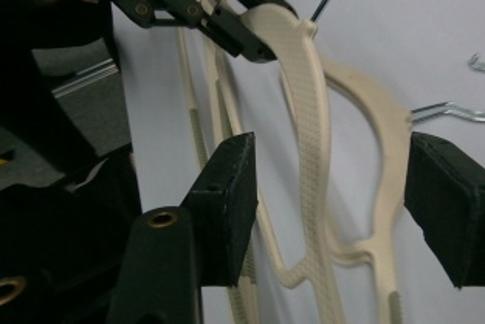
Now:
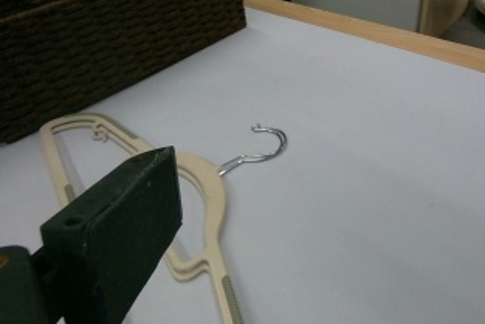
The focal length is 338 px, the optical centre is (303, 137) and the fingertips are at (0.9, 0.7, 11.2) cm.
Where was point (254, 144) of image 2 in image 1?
[469, 91]
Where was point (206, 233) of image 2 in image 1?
[376, 212]
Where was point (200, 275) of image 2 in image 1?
[360, 265]
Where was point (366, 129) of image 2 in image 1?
out of view
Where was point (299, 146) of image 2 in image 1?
out of view
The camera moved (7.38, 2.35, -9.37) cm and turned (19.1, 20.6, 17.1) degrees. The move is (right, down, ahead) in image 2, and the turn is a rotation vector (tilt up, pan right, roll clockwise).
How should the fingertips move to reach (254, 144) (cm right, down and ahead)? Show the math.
In image 1: (469, 91)
Lens distortion: small
With the camera's turn undone = (469, 91) rotated by (-19.1, -20.6, -17.1) degrees = (334, 178)
Parallax in x = 334 - 254 = 80 px
Pixels from centre = 334 - 303 = 31 px
Depth = (focal length × move right - pixels from centre × move ahead) / parallax = (338 × 7.38 - 31 × (-9.37)) / 80 = (2494.44 - (-290.47)) / 80 = 2784.91 / 80 = 34.8 cm
Right of the camera = (x - centre x) × depth / focal length = (254 - 303) × 34.8 / 338 = -5.0 cm
Down from the camera = (y - centre y) × depth / focal length = (144 - 137) × 34.8 / 338 = 0.7 cm
From the fingertips = (right, down, depth) - fingertips = (-5.0, 0.7, 34.8) - (0.9, 0.7, 11.2) = (-5.9, 0.0, 23.6) cm
Between the fingers? no
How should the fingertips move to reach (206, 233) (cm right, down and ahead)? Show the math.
In image 1: (376, 212)
Lens distortion: small
With the camera's turn undone = (376, 212) rotated by (-19.1, -20.6, -17.1) degrees = (294, 330)
Parallax in y = 330 - 233 = 97 px
Pixels from centre = 330 - 137 = 193 px
Depth = (focal length × move down - pixels from centre × move ahead) / parallax = (338 × 2.35 - 193 × (-9.37)) / 97 = (794.3 - (-1808.41)) / 97 = 2602.71 / 97 = 26.8 cm
Right of the camera = (x - centre x) × depth / focal length = (206 - 303) × 26.8 / 338 = -7.7 cm
Down from the camera = (y - centre y) × depth / focal length = (233 - 137) × 26.8 / 338 = 7.6 cm
From the fingertips = (right, down, depth) - fingertips = (-7.7, 7.6, 26.8) - (0.9, 0.7, 11.2) = (-8.6, 6.9, 15.6) cm
Between the fingers? no
